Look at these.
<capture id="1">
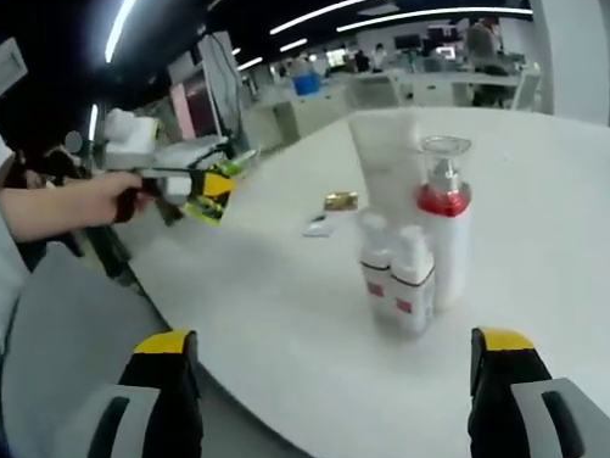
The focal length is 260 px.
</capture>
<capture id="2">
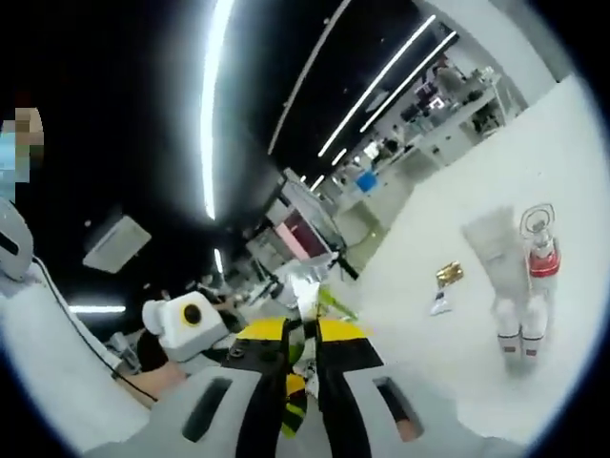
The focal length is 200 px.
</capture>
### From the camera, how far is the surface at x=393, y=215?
approximately 274.6 cm

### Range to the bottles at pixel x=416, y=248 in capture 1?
approximately 16.4 cm

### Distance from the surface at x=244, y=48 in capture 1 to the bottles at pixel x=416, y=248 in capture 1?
approximately 594.3 cm

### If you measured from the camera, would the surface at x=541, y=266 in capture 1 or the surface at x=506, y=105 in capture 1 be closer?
the surface at x=541, y=266 in capture 1

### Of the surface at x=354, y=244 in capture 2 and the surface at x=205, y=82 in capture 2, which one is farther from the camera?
the surface at x=354, y=244 in capture 2

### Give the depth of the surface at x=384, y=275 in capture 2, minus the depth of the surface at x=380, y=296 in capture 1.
38.1 cm

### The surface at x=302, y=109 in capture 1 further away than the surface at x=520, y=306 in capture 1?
yes

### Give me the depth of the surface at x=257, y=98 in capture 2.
approximately 242.2 cm

